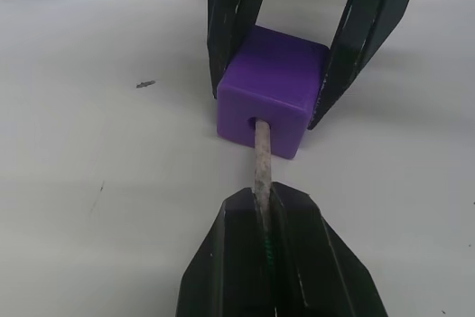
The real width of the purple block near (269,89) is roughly 1.1 in.
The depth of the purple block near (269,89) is 4.2 in.
